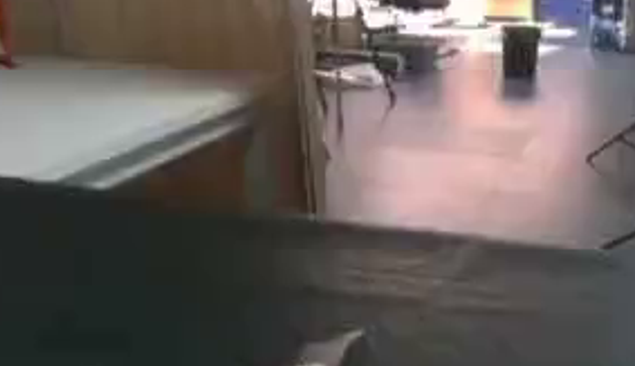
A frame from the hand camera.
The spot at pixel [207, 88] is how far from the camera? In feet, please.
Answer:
About 4.1 feet.
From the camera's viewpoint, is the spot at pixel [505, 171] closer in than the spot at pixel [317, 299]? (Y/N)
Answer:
N.
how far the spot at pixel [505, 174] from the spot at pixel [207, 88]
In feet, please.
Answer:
About 7.8 feet.
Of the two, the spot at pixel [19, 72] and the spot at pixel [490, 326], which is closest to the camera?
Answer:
The spot at pixel [490, 326].
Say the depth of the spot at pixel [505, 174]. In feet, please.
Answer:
About 11.1 feet.
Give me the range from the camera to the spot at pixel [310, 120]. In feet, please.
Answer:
About 3.8 feet.
